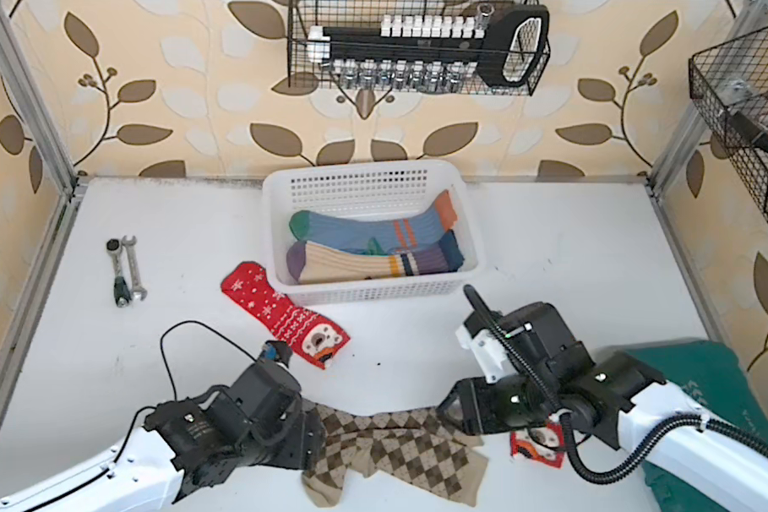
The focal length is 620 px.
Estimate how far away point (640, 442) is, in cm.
53.0
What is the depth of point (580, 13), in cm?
99.7
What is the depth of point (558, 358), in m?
0.643
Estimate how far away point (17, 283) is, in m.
1.120
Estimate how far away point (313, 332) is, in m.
1.003
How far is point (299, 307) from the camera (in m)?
1.023
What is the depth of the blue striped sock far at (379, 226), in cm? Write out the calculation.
Actual size ≈ 28.1 cm
Endpoints: (300, 237), (458, 215)
Apparent size = √((458 − 300)² + (237 − 215)²) = 160 px
Distance from the camera = focal length × actual size ÷ apparent size = 620 × 28.1 ÷ 160 = 108.9 cm
